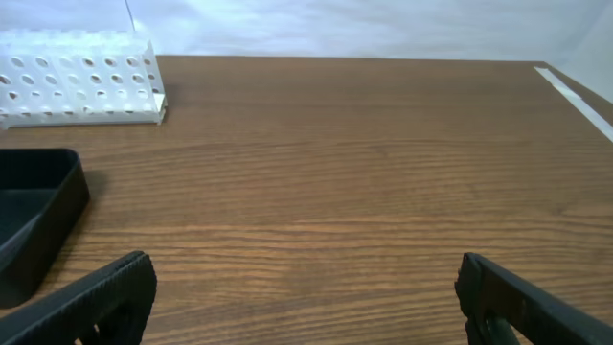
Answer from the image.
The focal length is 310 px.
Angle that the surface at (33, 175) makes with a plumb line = 9 deg
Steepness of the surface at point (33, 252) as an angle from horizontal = 82 deg
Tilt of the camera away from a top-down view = 49 deg
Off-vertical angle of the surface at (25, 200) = 87 deg
